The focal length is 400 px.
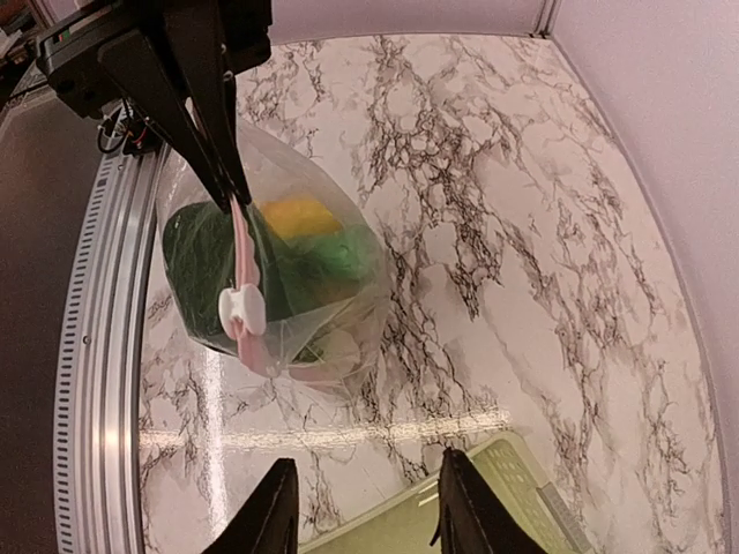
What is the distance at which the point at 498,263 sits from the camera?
44.9 cm

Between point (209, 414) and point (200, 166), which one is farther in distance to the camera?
point (209, 414)

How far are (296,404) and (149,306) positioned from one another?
8.59 inches

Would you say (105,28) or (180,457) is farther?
(180,457)

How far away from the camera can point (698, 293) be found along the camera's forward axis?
410mm

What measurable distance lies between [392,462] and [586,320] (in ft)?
0.898

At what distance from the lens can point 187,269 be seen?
19.4 cm

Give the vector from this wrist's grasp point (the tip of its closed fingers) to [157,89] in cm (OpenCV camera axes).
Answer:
(-7.3, -11.7, 2.5)

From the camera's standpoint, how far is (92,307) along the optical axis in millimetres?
439

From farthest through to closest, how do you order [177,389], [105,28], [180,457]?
[177,389] > [180,457] > [105,28]

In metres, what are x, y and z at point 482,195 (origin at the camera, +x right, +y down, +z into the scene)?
(0.157, -0.101, 0.489)

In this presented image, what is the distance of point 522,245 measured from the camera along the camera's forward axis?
45.9 cm

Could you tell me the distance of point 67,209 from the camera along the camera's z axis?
51.0 cm

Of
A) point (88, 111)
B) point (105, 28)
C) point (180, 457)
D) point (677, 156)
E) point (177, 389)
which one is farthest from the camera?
point (677, 156)

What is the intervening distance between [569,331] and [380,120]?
1.257 ft

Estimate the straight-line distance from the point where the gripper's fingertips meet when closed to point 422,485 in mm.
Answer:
303

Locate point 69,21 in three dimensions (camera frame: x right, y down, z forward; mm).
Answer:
(-115, -101, 106)

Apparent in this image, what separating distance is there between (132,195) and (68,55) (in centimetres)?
46.7

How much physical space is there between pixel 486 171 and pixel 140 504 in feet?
1.943

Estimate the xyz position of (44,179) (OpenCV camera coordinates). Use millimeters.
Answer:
(-564, -170, 543)

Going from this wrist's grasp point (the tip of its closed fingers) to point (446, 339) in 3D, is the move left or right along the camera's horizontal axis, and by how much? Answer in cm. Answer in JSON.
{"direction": "right", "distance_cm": 9.1}

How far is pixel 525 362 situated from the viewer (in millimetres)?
399

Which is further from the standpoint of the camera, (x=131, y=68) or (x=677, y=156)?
(x=677, y=156)

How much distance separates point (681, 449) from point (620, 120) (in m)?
0.514

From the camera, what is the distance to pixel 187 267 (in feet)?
0.638

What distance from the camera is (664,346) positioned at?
15.55 inches

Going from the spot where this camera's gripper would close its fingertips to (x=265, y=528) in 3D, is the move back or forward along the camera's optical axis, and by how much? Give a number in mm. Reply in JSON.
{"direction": "back", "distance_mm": 30}
